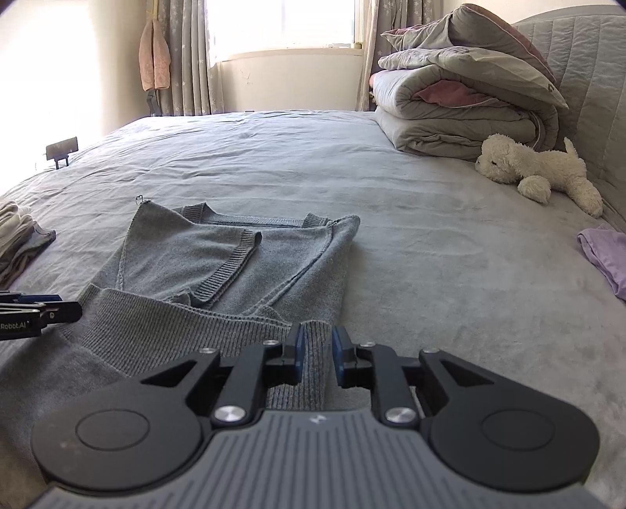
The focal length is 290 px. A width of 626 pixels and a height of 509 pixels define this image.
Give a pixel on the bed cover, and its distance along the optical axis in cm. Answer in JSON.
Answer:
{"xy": [430, 235], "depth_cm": 35.4}

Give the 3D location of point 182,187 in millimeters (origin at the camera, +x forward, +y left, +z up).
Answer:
(494, 250, 134)

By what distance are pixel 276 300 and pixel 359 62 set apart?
100.67 inches

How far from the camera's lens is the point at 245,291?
23.8 cm

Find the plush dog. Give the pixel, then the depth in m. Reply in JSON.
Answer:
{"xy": [536, 168], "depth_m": 0.470}

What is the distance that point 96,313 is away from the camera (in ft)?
0.634

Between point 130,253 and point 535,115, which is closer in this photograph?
point 130,253

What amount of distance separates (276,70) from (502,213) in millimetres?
2487

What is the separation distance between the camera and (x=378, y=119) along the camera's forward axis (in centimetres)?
104.9

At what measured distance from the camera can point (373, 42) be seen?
1.830 metres

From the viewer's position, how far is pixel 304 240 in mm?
313

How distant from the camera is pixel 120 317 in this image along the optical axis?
7.58 inches

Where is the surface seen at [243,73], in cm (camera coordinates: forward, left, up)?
(220.3, 65.2, 169.5)

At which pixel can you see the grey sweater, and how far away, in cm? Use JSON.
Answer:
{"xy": [219, 274], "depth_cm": 25.6}

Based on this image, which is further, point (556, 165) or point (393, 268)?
point (556, 165)

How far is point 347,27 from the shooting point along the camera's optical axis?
6.566 ft

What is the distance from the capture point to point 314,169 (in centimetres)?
54.9

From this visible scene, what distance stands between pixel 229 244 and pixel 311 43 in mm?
2649

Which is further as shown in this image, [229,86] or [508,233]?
[229,86]

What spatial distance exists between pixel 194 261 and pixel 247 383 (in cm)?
23.1
